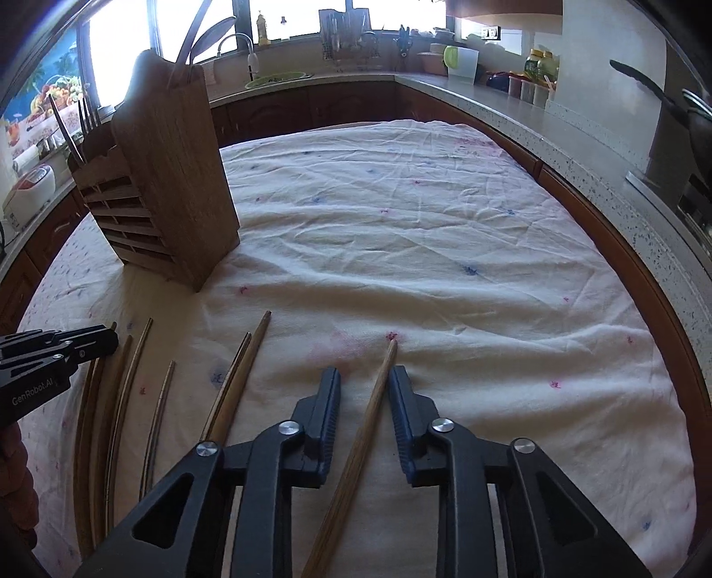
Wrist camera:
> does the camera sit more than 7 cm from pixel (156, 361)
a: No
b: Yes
b
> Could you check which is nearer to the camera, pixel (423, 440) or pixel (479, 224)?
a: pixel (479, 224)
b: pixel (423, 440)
b
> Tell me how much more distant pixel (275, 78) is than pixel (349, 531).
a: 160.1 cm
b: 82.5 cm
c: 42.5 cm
b
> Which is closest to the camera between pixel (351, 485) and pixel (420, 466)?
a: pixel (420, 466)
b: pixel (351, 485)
a
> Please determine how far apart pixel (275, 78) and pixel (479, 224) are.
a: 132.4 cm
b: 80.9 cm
a
